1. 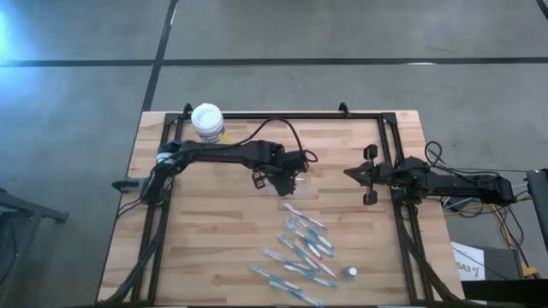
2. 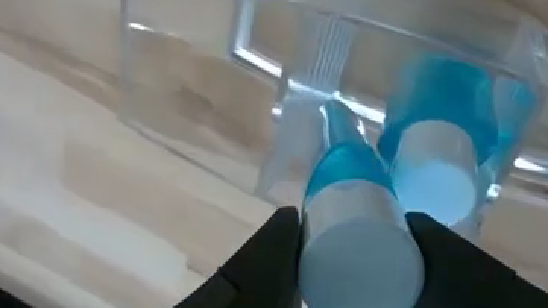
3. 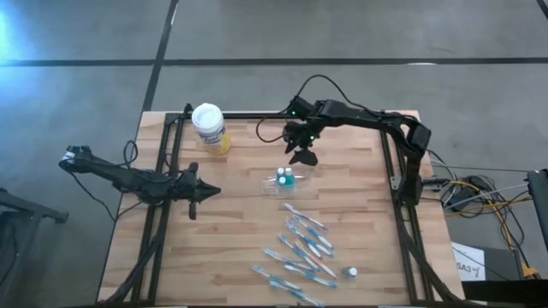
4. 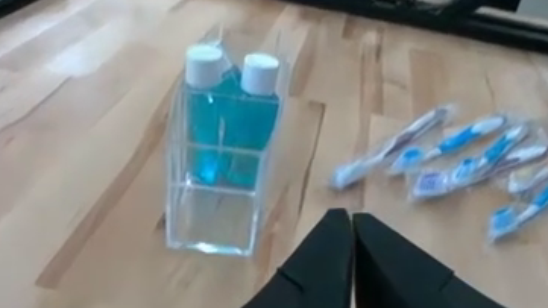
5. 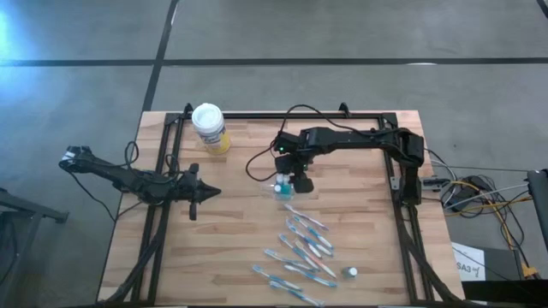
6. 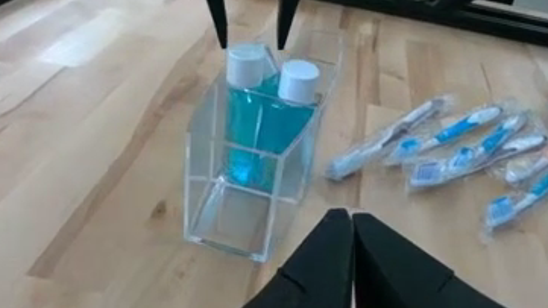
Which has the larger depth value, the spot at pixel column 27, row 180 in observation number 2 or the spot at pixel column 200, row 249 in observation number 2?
the spot at pixel column 27, row 180 in observation number 2
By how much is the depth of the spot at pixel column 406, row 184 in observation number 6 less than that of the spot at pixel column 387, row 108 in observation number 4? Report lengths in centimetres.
9.9 cm
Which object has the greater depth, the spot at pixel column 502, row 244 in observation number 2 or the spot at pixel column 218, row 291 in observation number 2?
the spot at pixel column 502, row 244 in observation number 2
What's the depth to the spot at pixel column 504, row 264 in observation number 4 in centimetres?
approximately 30.4 cm
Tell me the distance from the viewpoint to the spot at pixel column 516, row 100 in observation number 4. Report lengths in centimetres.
approximately 49.6 cm
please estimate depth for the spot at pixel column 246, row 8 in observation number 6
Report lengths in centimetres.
approximately 58.1 cm
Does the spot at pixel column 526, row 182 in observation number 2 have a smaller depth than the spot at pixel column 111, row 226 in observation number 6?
yes
